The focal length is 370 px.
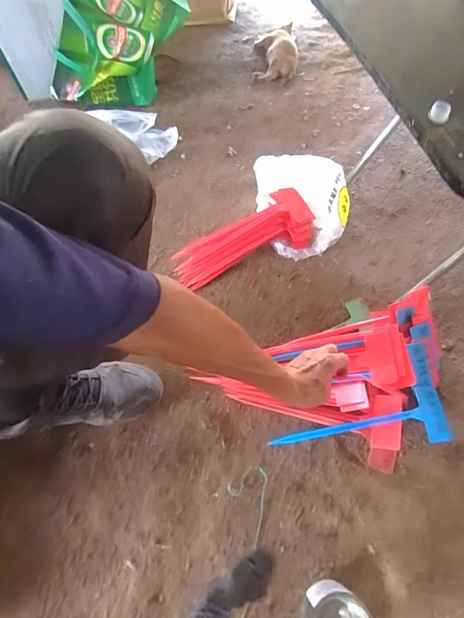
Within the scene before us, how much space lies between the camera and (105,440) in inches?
26.56

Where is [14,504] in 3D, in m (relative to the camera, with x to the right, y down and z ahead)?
(-0.304, 0.277, 0.635)

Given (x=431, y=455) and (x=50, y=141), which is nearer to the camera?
(x=50, y=141)

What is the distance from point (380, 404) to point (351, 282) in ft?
0.85

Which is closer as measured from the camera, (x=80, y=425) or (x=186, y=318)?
(x=186, y=318)

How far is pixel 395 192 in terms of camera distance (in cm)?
86.9

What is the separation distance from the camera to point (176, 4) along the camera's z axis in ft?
3.17

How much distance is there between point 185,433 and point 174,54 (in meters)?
1.28

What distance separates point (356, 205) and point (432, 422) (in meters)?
0.53

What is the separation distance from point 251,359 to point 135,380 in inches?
11.50

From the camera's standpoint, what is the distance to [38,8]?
36.24 inches

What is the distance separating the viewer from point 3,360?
52.4cm

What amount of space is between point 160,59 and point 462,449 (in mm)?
1429

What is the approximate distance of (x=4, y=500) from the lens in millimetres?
639

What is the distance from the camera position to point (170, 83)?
1216 mm

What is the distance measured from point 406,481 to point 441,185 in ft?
2.34

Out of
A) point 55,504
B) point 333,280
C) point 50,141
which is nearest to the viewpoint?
point 50,141

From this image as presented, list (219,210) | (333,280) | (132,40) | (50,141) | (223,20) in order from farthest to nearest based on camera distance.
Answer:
(223,20) → (132,40) → (219,210) → (333,280) → (50,141)

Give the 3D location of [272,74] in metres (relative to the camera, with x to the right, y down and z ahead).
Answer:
(0.149, -0.810, 1.169)

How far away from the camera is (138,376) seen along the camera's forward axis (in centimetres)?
67.7

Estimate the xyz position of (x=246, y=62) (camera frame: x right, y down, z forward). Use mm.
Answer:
(60, -881, 1218)

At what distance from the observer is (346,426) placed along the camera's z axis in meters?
0.62

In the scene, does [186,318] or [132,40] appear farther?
[132,40]
